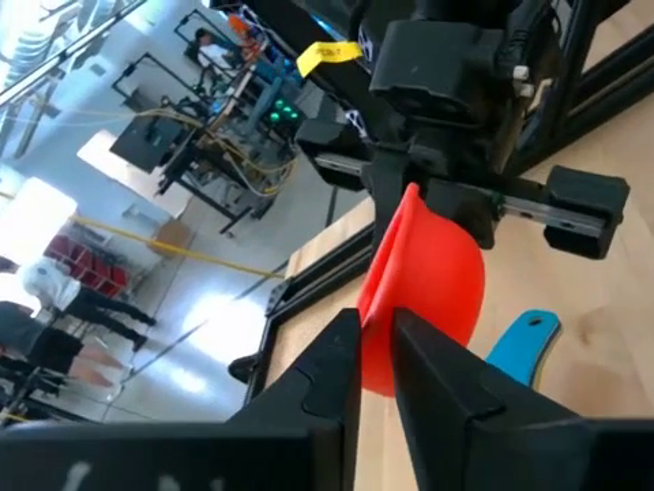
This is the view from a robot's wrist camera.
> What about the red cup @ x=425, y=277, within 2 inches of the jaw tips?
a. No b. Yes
b
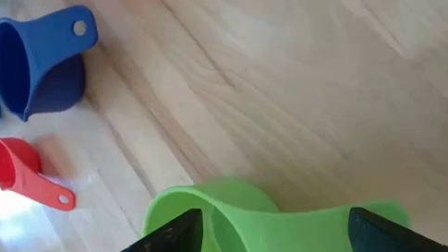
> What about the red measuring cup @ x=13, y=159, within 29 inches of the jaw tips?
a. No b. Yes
b
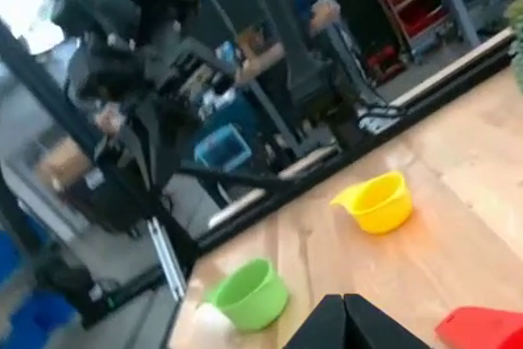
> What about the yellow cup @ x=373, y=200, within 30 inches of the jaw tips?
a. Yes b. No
a
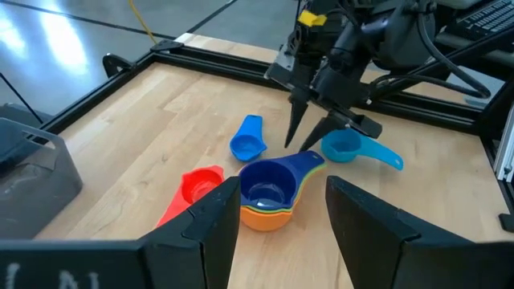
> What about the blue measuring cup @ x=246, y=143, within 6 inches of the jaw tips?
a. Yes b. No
b
